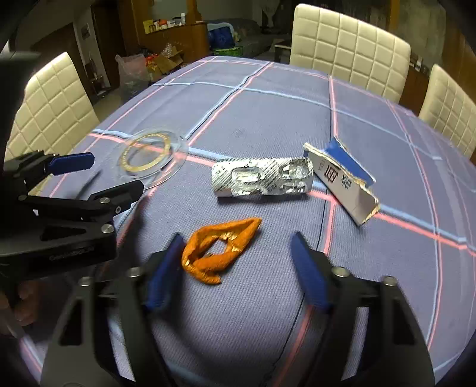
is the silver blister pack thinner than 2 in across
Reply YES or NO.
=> YES
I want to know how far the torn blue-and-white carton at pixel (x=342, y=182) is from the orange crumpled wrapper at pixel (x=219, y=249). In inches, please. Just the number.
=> 4.2
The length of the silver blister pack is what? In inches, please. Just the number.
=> 2.9
